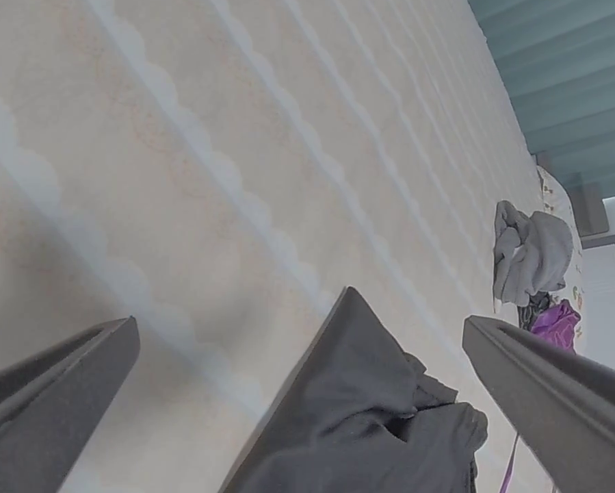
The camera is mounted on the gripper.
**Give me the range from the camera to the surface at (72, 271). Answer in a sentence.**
I'd estimate 5.0 inches.

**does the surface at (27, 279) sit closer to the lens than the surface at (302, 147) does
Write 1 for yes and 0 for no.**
1

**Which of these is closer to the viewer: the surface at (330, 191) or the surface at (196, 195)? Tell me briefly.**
Going with the surface at (196, 195).

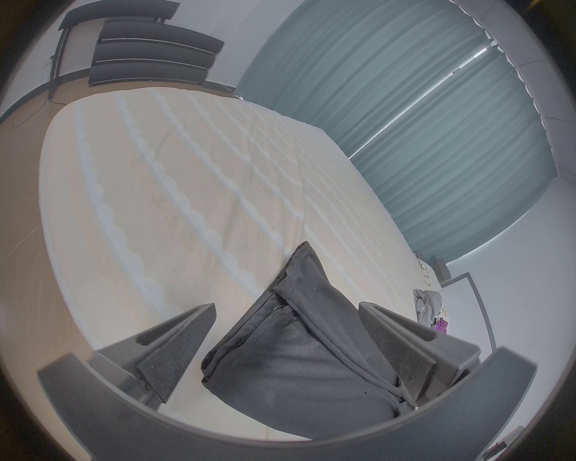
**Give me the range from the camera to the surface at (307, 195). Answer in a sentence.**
I'd estimate 13.3 inches.

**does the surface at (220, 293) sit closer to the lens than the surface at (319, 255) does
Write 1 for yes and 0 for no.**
1

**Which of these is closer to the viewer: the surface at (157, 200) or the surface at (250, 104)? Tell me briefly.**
Going with the surface at (157, 200).

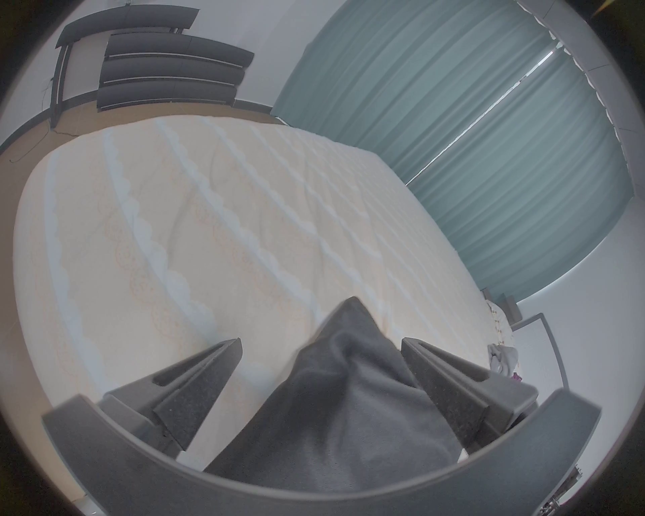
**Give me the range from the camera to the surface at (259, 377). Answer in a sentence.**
I'd estimate 4.0 inches.

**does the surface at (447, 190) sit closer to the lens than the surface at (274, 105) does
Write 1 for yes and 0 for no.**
1

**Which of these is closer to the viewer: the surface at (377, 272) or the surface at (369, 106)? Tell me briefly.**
Going with the surface at (377, 272).

